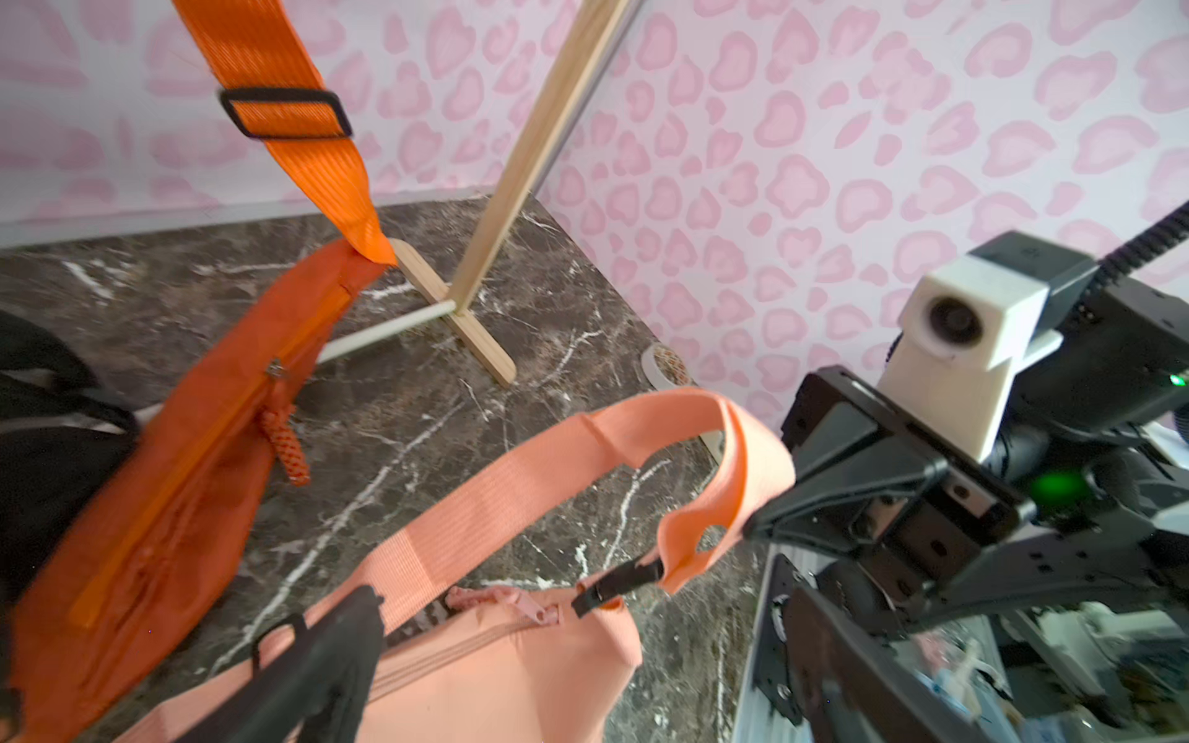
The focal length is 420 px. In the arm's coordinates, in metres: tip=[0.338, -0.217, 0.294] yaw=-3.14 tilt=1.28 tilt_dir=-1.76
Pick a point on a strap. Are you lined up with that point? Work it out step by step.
Strap: at (249, 44)
Spot straight below the gripper: (338, 725)
Gap right in the image ≈ -0.141 m
Gap up in the image ≈ 0.158 m
Image right, in the arm's axes = (cos(yaw), sin(yaw)) = (cos(-3.14), sin(-3.14)) = (-1.000, -0.002)
Image up, in the arm's axes = (-sin(yaw), cos(yaw)) = (0.002, -1.000)
Move = gap right × image right + gap up × image up = -0.141 × (-1.000, -0.002) + 0.158 × (0.002, -1.000) = (0.141, -0.158) m
Goal = tip + move = (0.338, -0.217) + (0.141, -0.158) = (0.479, -0.375) m
Distance to move = √(0.141² + (-0.158)²) = 0.212 m
Lined up (within 0.02 m)? 0.212 ≥ 0.02, so no
